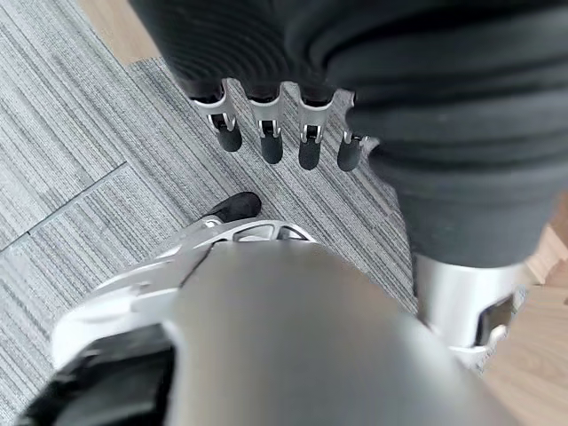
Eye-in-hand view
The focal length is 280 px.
Along the viewing direction, how far away is point <341, 302>? Reply in plain English.
About 0.082 metres.
Which object has the greater depth, point <51, 59> or point <406, 335>? Reply in plain English.
Point <51, 59>, I'd say.
How far from the camera would you say point <56, 139> is? Reply in plain English.
Point <56, 139> sits about 0.560 metres away.
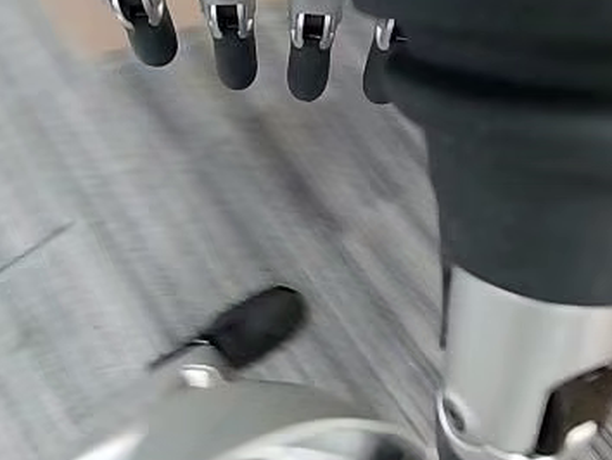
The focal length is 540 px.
Along the viewing direction, how far away is point <253, 317>? Reply in plain English.
About 0.579 metres.
Which object has the greater depth, point <223, 123> or point <493, 410>? Reply in plain English.
Point <223, 123>, I'd say.
How far from the camera would you say point <472, 191> is? Reply in plain English.
Point <472, 191> sits about 0.064 metres away.
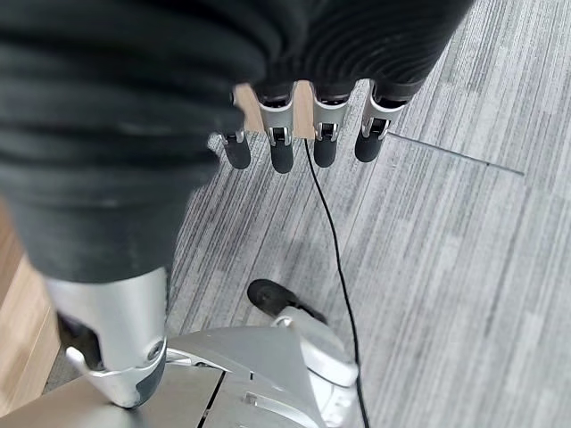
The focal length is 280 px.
Along the viewing direction, how far away is point <384, 352>? Reply in plain English.
About 0.581 metres.
Which object has the greater depth, point <76, 242> or point <544, 152>? Reply in plain English.
Point <544, 152>, I'd say.
How far from the camera would you say point <308, 18> is? Reply in plain English.
Point <308, 18> sits about 0.055 metres away.
